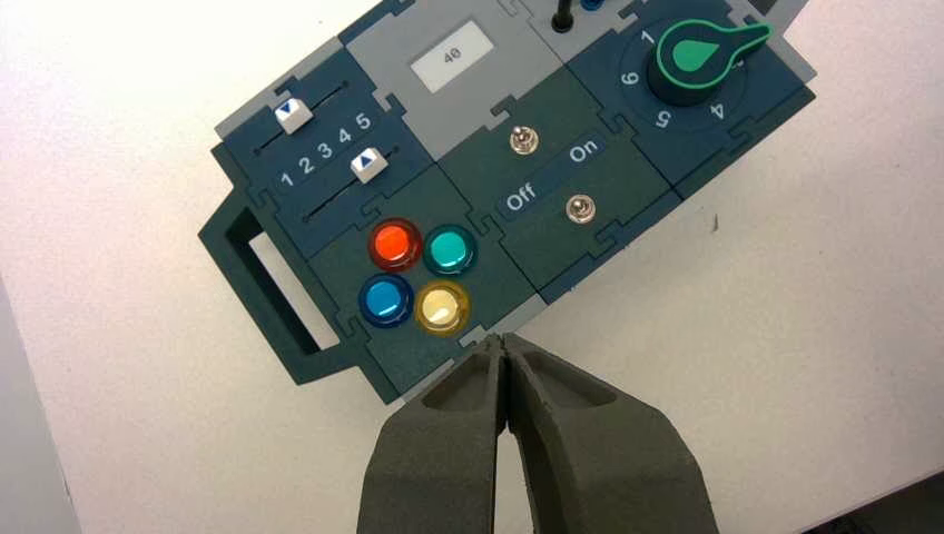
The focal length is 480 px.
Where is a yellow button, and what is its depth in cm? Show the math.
Pixel: (442, 308)
Endpoints: (437, 334), (447, 280)
Size in the image = √((447 − 437)² + (334 − 280)²) = 55 px
Actual size ≈ 3.0 cm
Distance from the camera = focal length × actual size ÷ size in the image = 480 × 3.0 ÷ 55 = 26.2 cm
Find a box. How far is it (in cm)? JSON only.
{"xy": [390, 368], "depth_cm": 26.7}
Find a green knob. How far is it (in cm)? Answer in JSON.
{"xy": [699, 58], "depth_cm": 25.9}
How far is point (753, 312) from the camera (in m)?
0.35
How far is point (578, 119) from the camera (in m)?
0.28
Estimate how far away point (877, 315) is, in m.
0.34
